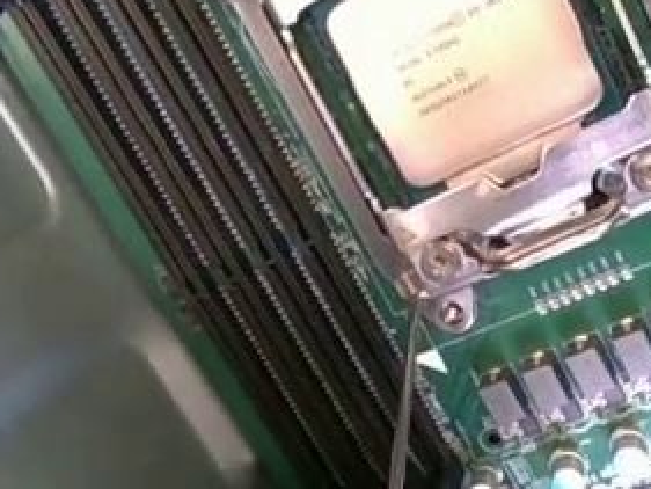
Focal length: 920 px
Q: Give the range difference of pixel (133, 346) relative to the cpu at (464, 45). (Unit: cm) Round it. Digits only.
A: 4
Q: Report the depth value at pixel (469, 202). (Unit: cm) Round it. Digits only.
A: 18
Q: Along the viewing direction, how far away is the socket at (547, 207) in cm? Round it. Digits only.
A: 18
